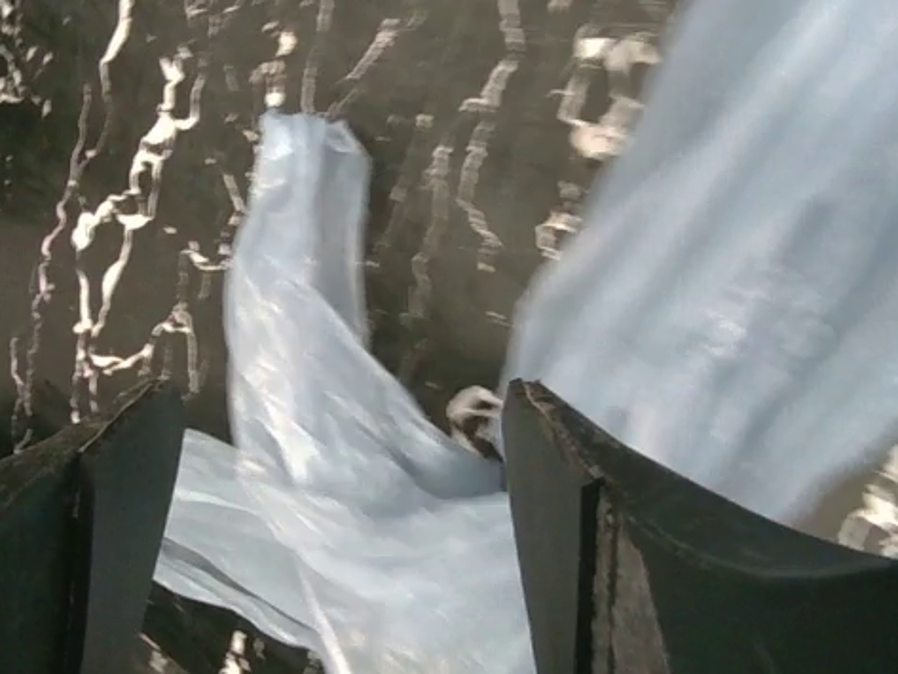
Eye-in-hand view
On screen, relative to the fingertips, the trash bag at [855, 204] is higher.
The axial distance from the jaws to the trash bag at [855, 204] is 79 mm.
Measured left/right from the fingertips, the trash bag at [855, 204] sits 139 mm to the right.
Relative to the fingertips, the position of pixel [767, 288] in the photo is higher.
